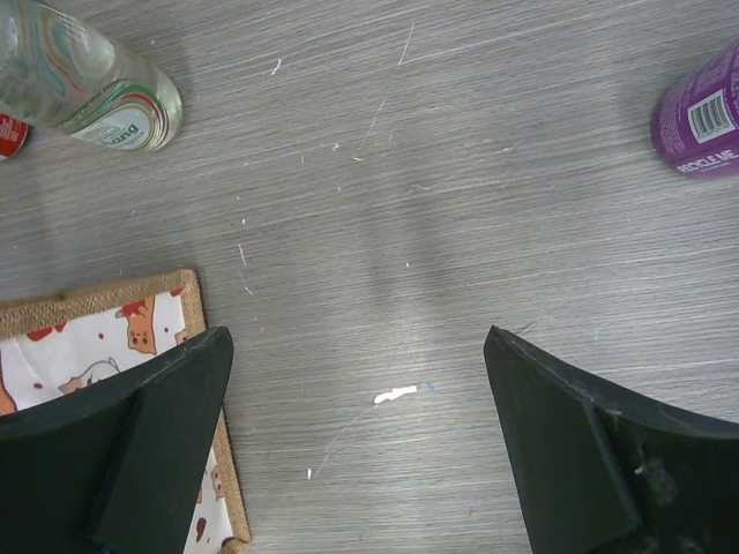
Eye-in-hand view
| farther object (pixel x=393, y=178 | the purple can @ x=703, y=110) | pixel x=393, y=178 |
| pixel x=315, y=43 depth | 31.3 centimetres |
| camera range to pixel x=694, y=39 | 26.8 centimetres |
| real distance pixel x=393, y=296 to the purple can @ x=703, y=110 | 19.8 centimetres |
